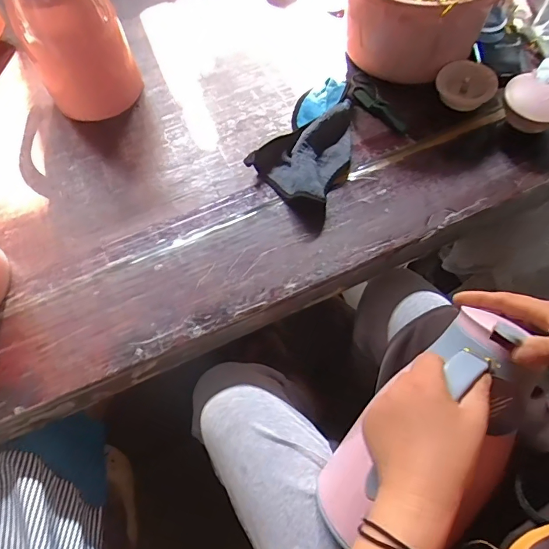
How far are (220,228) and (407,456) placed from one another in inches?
14.10

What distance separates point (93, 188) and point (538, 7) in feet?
2.339

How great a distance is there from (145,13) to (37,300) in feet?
1.891

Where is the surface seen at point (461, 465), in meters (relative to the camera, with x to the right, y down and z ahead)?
(0.127, 0.131, 0.300)

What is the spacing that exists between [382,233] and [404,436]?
294 mm

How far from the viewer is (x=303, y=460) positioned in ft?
1.627

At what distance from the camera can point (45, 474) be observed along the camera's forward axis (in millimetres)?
505

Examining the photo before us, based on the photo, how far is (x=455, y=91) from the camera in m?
0.613

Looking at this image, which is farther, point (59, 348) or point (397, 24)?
point (397, 24)

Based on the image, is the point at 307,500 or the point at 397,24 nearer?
the point at 307,500

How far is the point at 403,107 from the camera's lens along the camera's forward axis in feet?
2.054

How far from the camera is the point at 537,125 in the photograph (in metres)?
0.578

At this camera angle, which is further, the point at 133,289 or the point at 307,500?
the point at 133,289

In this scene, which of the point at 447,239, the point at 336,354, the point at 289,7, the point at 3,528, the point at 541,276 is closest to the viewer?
the point at 3,528

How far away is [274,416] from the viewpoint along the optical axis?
0.511m

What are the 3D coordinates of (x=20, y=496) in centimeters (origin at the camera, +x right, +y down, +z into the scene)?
(-27.8, 24.2, 47.9)

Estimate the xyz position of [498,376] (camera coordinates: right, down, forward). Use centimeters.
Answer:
(18.7, 8.5, 36.6)

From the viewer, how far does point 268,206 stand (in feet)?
1.885

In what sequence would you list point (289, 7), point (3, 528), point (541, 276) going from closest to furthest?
1. point (3, 528)
2. point (541, 276)
3. point (289, 7)

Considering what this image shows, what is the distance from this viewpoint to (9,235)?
577 mm

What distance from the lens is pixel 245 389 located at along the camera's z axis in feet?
1.715

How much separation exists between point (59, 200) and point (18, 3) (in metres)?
0.242

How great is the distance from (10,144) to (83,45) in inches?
7.60
